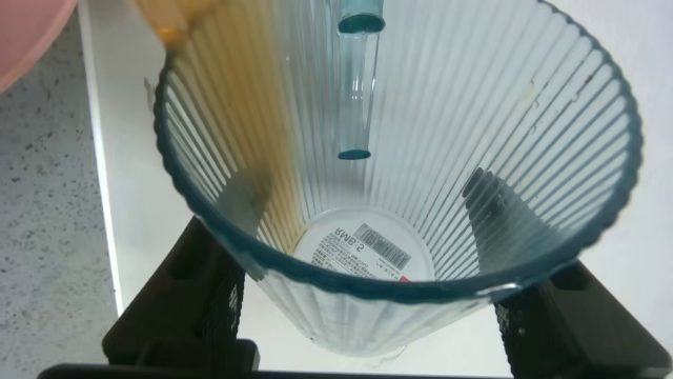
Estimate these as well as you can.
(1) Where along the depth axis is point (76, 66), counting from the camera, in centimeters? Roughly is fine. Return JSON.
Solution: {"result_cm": 19}
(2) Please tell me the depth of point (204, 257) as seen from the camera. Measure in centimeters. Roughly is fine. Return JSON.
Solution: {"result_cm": 8}
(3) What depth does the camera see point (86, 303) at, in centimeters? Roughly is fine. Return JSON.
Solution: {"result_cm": 28}
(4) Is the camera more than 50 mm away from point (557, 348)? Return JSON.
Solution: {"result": true}
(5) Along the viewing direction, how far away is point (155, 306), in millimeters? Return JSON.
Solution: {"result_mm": 71}
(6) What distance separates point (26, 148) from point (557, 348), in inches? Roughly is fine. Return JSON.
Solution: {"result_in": 10}
